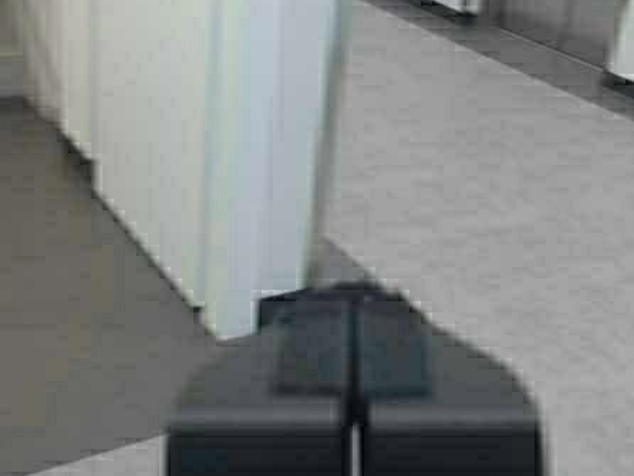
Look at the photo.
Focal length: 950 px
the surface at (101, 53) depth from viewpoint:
276.2 cm
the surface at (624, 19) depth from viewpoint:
470.0 cm
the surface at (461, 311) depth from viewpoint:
252.3 cm
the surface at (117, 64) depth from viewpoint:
265.0 cm
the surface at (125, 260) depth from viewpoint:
260.6 cm
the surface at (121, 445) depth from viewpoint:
191.1 cm
